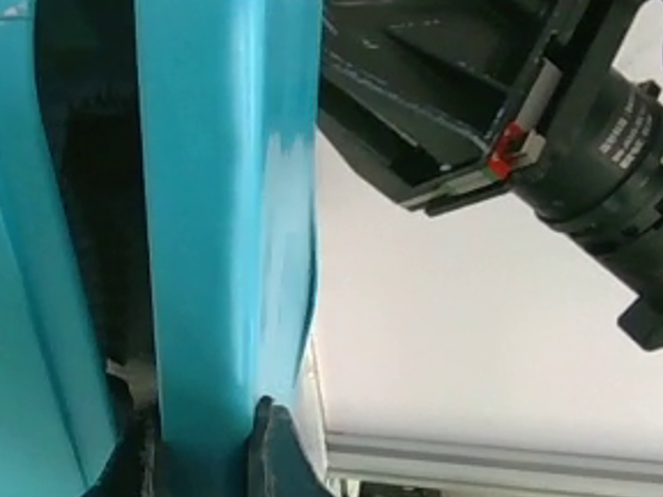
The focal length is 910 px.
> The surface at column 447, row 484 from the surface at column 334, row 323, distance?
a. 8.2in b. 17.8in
a
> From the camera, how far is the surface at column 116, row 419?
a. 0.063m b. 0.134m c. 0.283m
b
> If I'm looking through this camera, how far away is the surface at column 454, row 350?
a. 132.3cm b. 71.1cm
b
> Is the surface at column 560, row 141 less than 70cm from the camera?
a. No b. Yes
b
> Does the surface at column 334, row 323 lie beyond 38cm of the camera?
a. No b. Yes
b
